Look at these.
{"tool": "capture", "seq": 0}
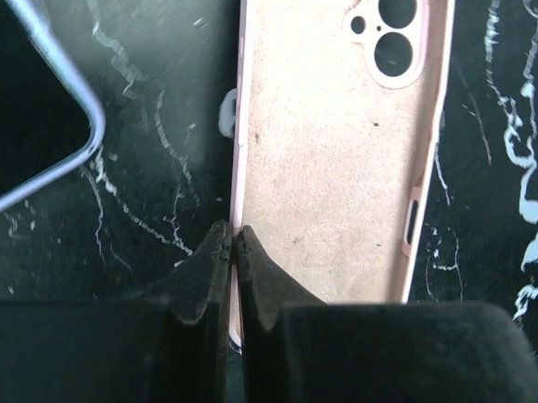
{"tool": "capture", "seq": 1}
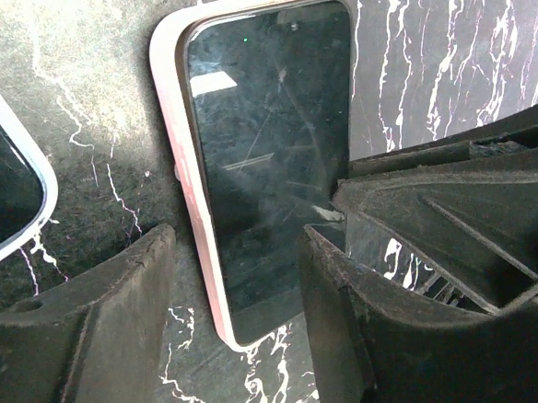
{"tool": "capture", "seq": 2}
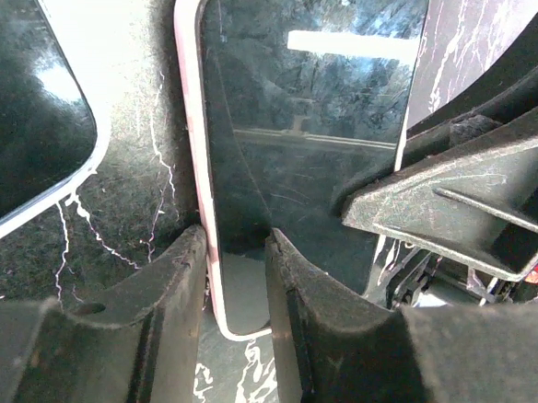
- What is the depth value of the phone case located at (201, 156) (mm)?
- 125mm.
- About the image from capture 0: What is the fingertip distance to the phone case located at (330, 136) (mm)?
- 61mm.
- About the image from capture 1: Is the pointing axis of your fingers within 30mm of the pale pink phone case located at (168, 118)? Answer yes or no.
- No.
